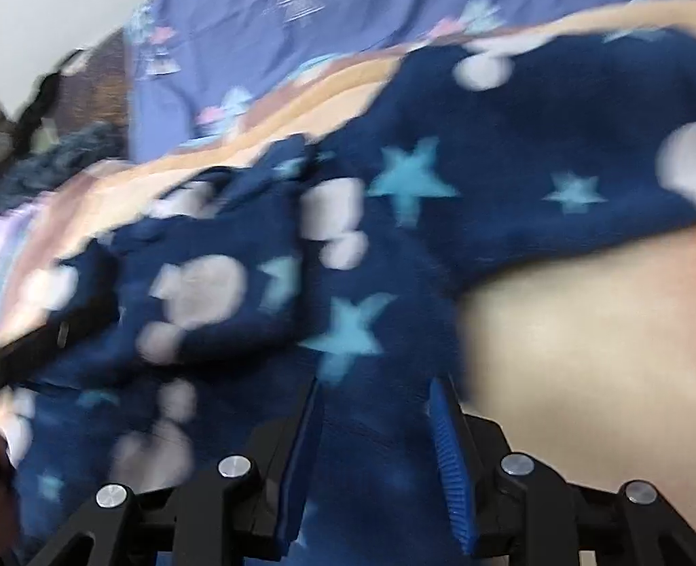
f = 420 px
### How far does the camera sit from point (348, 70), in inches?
21.6

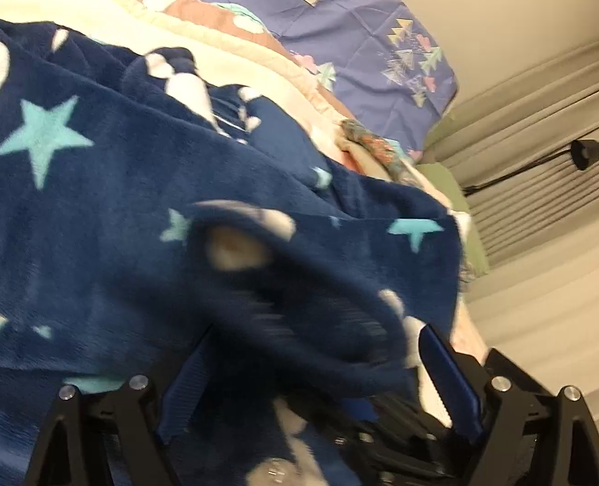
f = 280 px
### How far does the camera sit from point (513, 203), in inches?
38.3

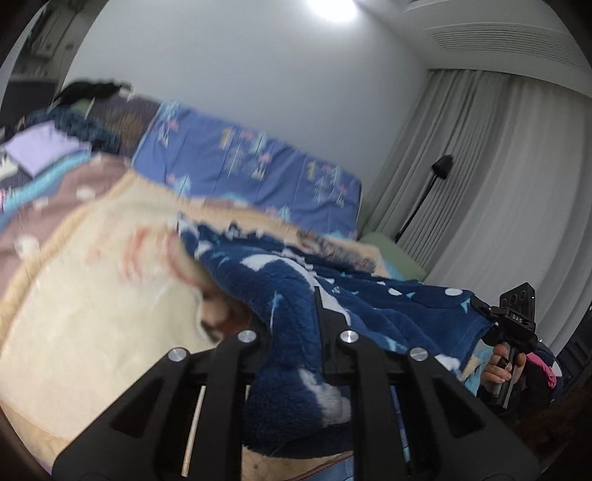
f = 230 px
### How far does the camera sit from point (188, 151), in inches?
42.9

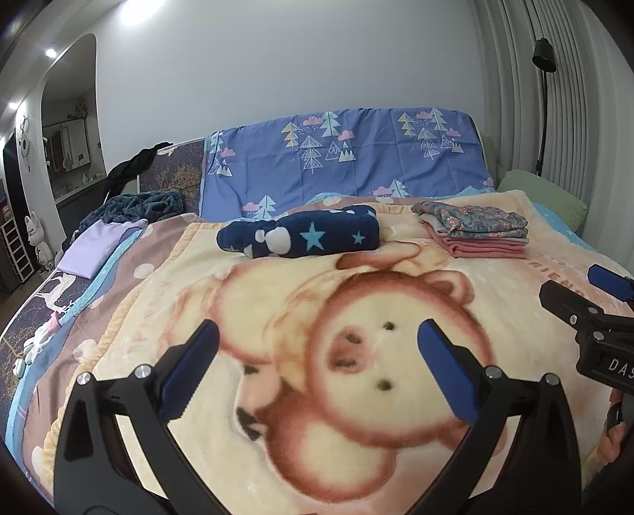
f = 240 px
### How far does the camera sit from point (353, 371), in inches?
10.3

